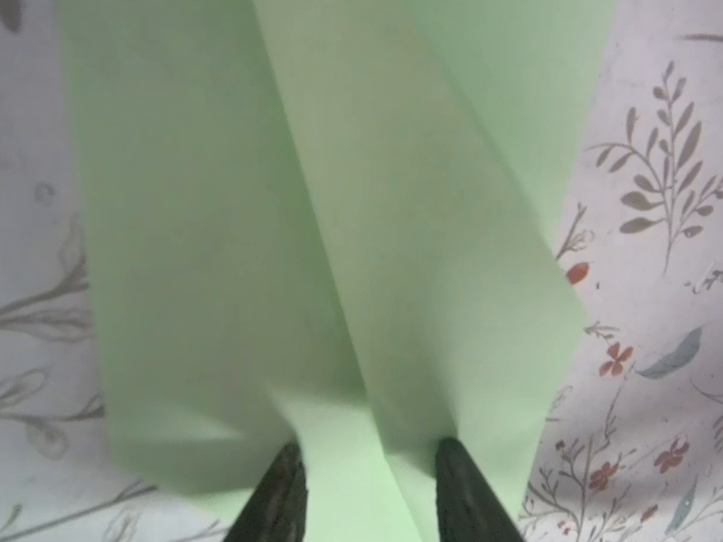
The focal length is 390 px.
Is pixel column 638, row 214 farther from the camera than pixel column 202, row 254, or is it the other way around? pixel column 638, row 214
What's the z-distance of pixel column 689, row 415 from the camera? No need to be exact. approx. 15 cm
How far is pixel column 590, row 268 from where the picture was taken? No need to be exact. approx. 11 cm
